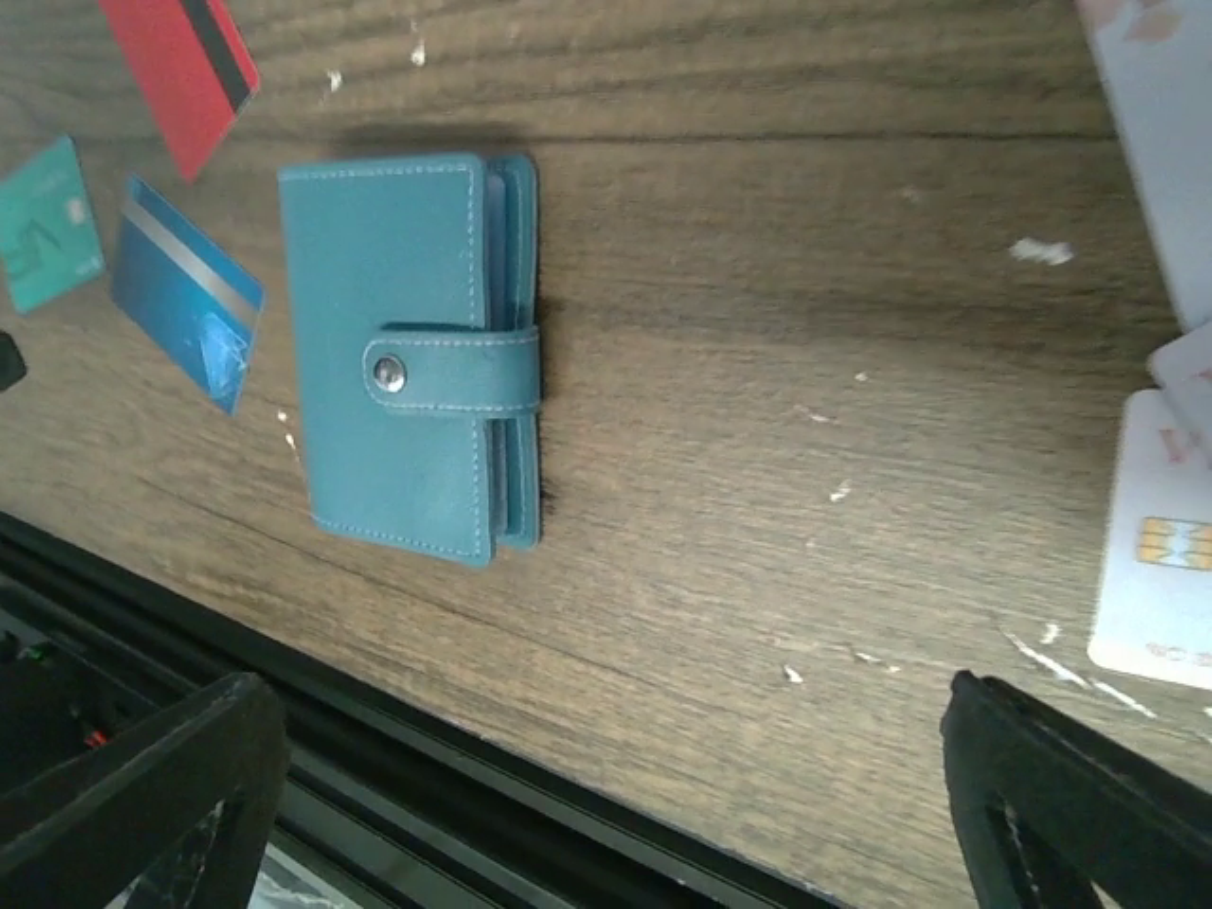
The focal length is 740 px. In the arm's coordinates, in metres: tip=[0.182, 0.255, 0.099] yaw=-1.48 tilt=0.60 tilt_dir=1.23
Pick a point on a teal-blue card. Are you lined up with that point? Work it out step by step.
Teal-blue card: pixel (48, 231)
Where the gripper would land if lowered straight down: (816, 544)
Offset right in the picture ≈ -0.329 m
Offset up in the picture ≈ 0.083 m
Picture right, in the arm's axes = (cos(yaw), sin(yaw)) = (cos(-1.48), sin(-1.48)) = (0.091, -0.996)
Picture up, in the arm's axes = (-sin(yaw), cos(yaw)) = (0.996, 0.091)
Move = offset right × picture right + offset up × picture up = -0.329 × (0.091, -0.996) + 0.083 × (0.996, 0.091) = (0.053, 0.335) m
Target = tip + move = (0.182, 0.255) + (0.053, 0.335) = (0.235, 0.590) m
Length of the move = √(0.053² + 0.335²) = 0.339 m
Lined up (within 0.02 m)? 0.339 ≥ 0.02, so no
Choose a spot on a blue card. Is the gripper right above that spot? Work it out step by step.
Blue card: pixel (178, 285)
Where the gripper would land if lowered straight down: (816, 544)
Offset right in the picture ≈ -0.237 m
Offset up in the picture ≈ 0.061 m
Picture right, in the arm's axes = (cos(yaw), sin(yaw)) = (cos(-1.48), sin(-1.48)) = (0.091, -0.996)
Picture up, in the arm's axes = (-sin(yaw), cos(yaw)) = (0.996, 0.091)
Move = offset right × picture right + offset up × picture up = -0.237 × (0.091, -0.996) + 0.061 × (0.996, 0.091) = (0.039, 0.242) m
Target = tip + move = (0.182, 0.255) + (0.039, 0.242) = (0.221, 0.497) m
Length of the move = √(0.039² + 0.242²) = 0.245 m
Lined up (within 0.02 m)? 0.245 ≥ 0.02, so no
